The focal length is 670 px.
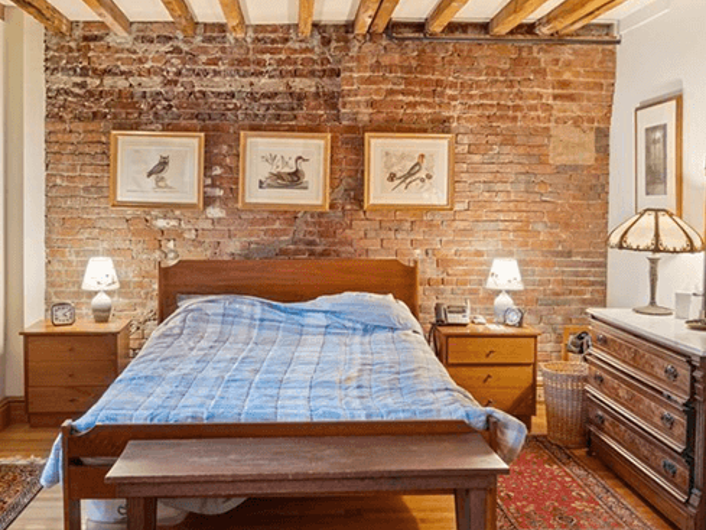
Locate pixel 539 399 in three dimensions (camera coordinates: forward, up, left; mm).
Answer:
(4861, -932, -1298)

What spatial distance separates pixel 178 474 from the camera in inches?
90.0

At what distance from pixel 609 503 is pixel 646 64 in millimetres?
2635

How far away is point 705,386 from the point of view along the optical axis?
281 cm

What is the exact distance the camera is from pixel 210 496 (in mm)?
2368

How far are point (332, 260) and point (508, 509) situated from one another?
1.92 metres

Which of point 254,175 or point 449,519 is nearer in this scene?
point 449,519

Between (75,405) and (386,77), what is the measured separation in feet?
9.66

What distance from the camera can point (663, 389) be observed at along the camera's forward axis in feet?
10.2

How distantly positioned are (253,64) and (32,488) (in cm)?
290

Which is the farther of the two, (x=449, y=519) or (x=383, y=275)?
(x=383, y=275)

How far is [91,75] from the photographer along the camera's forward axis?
4.40m

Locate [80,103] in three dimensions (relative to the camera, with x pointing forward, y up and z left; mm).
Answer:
(4400, 1106, 1867)

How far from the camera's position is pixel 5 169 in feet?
13.9

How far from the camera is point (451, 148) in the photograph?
14.9 feet

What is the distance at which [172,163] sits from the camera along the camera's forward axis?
4.42 meters

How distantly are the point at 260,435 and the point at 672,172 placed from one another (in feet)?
9.13

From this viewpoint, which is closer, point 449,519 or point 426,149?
point 449,519

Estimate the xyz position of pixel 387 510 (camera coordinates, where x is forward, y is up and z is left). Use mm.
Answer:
(3177, -1123, -152)

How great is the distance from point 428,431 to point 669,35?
2.83m

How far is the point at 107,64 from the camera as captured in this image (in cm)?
439
